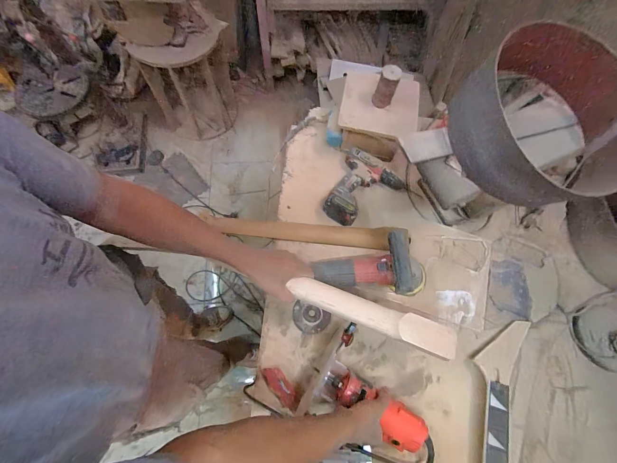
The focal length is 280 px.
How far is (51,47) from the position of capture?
1.08 m

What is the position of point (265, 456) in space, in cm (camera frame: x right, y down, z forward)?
(-5.5, 28.5, 35.4)

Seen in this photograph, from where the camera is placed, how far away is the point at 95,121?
149.5cm

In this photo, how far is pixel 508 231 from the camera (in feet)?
2.42

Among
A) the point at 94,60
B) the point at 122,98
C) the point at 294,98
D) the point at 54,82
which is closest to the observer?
the point at 54,82

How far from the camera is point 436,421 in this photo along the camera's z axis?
59.6cm

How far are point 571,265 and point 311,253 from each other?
0.68m

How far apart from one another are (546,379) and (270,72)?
1858 mm

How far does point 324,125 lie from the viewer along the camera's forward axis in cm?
81.8

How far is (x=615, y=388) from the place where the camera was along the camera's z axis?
616 millimetres

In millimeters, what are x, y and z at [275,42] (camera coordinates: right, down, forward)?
(-180, -1049, 1545)

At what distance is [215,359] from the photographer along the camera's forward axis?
779mm

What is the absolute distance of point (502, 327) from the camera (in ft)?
2.13

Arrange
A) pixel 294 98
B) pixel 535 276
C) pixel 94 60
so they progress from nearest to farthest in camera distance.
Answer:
1. pixel 535 276
2. pixel 94 60
3. pixel 294 98

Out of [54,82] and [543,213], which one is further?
[54,82]

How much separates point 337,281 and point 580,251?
26.18 inches

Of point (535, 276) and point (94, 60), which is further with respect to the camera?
point (94, 60)

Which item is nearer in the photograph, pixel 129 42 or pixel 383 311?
pixel 383 311

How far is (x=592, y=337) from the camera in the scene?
63.5cm

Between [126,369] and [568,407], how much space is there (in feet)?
2.78

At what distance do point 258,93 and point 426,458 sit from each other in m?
1.93

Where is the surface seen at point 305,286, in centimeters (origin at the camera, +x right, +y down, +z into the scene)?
(-0.5, 10.5, 53.4)

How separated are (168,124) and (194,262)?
2.716 feet
